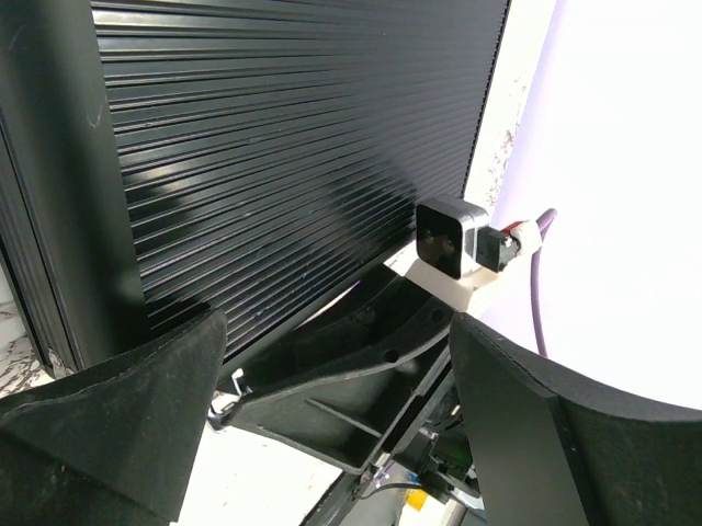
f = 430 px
Depth reading at point <49, 441>?
Approximately 0.064 meters.
Is it point <48, 465> or point <430, 111> that's farther from the camera?
Point <430, 111> lies farther out.
What's the camera depth reading for point <284, 286>?
Roughly 0.182 meters.
Point <371, 115> farther than point <514, 392> by?
Roughly 0.102 meters farther from the camera.
how far is it point <451, 198> to point <371, 115>
roughly 0.096 meters
Find the distance between point <451, 198> and the camera.
Approximately 0.266 meters.
What is the distance between point <430, 111> and point <284, 286>, measured point to point?
approx 0.133 meters
